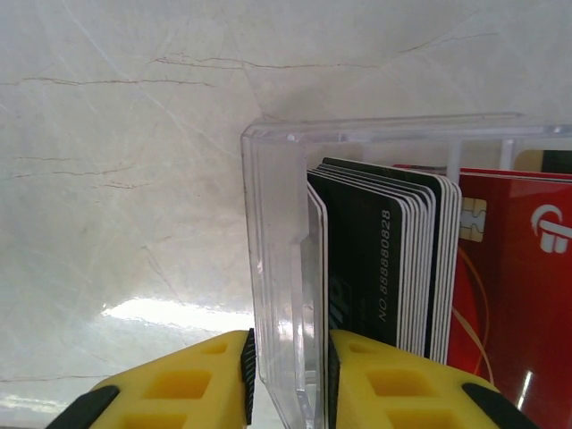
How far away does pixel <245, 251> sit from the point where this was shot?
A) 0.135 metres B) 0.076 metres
A) 0.135 metres
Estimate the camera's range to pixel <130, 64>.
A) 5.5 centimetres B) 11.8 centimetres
B) 11.8 centimetres
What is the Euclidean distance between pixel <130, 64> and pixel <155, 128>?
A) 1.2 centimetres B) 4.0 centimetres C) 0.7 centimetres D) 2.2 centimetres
D) 2.2 centimetres
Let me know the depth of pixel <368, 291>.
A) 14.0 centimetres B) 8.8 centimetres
B) 8.8 centimetres
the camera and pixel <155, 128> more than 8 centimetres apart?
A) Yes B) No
A) Yes
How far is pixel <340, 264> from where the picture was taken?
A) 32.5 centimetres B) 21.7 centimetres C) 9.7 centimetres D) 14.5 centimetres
C) 9.7 centimetres
